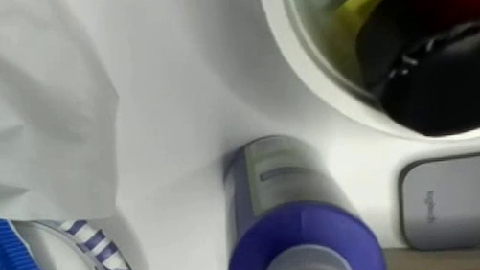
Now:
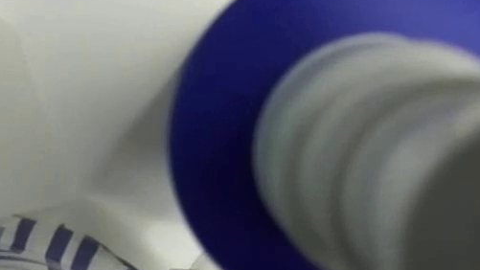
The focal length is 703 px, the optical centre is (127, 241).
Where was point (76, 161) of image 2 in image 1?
[120, 189]
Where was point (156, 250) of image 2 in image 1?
[146, 259]
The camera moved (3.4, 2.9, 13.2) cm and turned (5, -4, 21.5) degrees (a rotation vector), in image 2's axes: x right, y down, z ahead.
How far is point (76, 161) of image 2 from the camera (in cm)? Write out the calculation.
Match in image 1: (120, 189)
Lens distortion: small
Without the rotation = (120, 189) rotated by (-5, 4, -21.5) degrees = (161, 246)
Parallax in x = 161 − 76 = 85 px
Pixels from centre = 161 − 127 = 34 px
Depth = (focal length × move right − pixels from centre × move ahead) / parallax = (703 × 3.4 − 34 × 13.2) / 85 = (2390.2 − 448.8) / 85 = 1941.4 / 85 = 22.8 cm
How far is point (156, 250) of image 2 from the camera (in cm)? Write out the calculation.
Match in image 1: (146, 259)
Lens distortion: small
Without the rotation = (146, 259) rotated by (-5, 4, -21.5) degrees = (211, 302)
Parallax in x = 211 − 156 = 55 px
Pixels from centre = 211 − 127 = 84 px
Depth = (focal length × move right − pixels from centre × move ahead) / parallax = (703 × 3.4 − 84 × 13.2) / 55 = (2390.2 − 1108.8) / 55 = 1281.4 / 55 = 23.3 cm
